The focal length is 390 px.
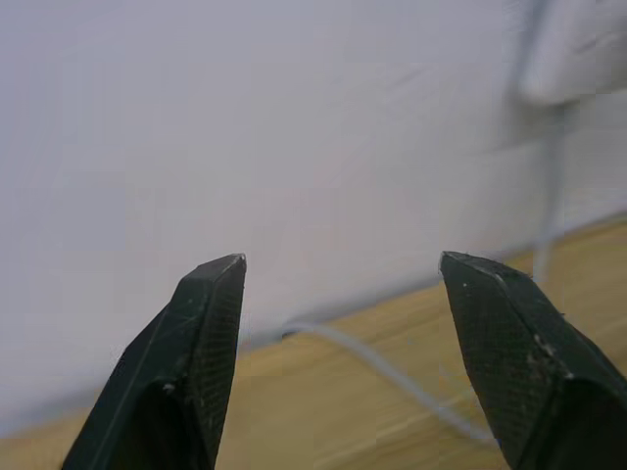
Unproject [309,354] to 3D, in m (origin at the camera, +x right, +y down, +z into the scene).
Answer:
(-0.005, 0.109, 0.347)

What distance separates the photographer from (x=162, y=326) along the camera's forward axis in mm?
65

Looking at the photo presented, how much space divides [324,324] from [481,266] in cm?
29.8

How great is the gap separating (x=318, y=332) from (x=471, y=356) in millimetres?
289

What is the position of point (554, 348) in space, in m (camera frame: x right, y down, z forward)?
(0.038, 0.018, 0.059)

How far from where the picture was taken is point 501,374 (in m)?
0.070

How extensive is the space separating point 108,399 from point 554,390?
67 millimetres

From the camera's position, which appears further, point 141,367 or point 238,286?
point 238,286

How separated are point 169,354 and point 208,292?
0.048 feet

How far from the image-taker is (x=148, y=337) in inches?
2.53

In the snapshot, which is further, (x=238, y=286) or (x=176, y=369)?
(x=238, y=286)

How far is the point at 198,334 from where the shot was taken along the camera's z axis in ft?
0.209

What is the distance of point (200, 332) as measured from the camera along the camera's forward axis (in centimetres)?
6.4

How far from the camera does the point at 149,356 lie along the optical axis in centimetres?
6.0

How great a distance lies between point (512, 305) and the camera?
0.068m

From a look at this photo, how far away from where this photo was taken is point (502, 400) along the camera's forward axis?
6.9cm

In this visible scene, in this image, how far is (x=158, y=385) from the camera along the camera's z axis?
5.6 cm

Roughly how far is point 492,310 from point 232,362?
0.052 metres

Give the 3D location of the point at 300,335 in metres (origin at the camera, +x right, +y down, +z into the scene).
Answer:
(-0.013, 0.096, 0.362)
